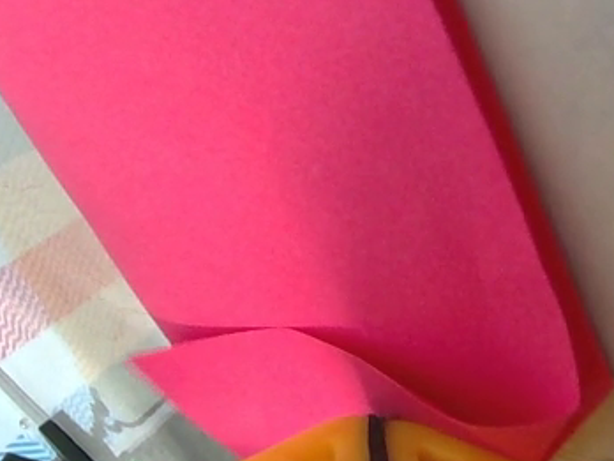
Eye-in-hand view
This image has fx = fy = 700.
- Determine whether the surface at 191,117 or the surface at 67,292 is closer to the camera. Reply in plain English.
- The surface at 191,117, by the look of it.
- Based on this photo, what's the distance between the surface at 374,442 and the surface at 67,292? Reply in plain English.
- Roughly 140 mm.
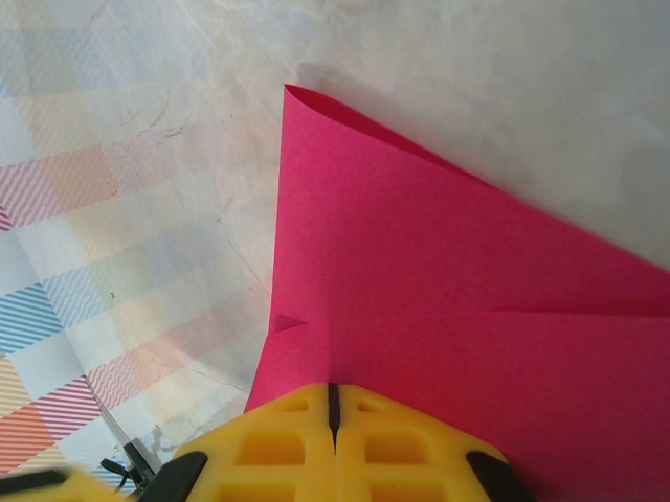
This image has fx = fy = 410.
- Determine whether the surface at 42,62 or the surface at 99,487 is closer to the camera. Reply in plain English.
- The surface at 99,487, by the look of it.
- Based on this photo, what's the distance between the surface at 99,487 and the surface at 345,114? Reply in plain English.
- Roughly 116 mm.
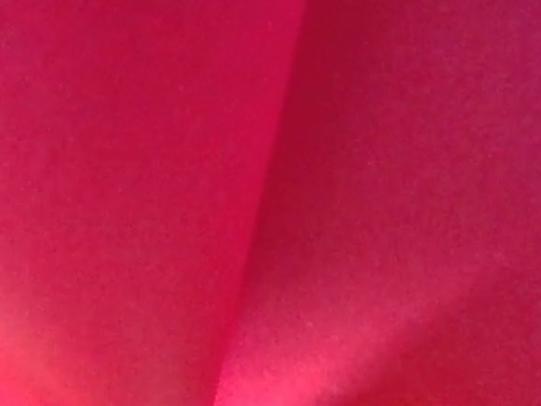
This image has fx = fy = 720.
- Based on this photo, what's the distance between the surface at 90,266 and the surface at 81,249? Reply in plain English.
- Roughly 2 mm.
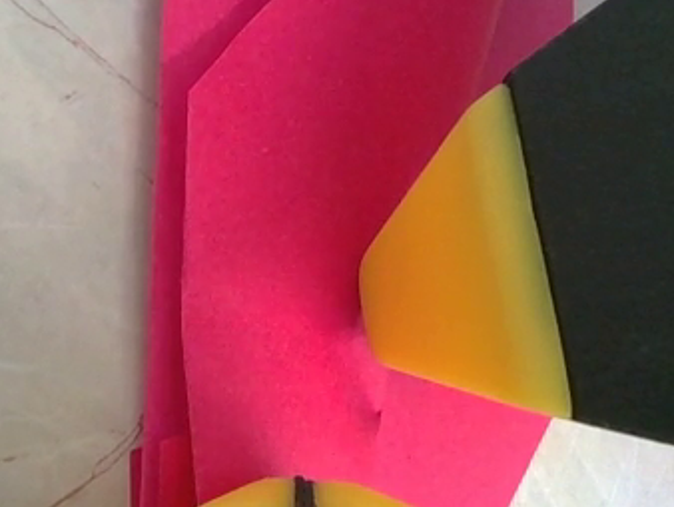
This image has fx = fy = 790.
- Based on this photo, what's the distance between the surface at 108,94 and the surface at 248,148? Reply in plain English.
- Roughly 20 mm.
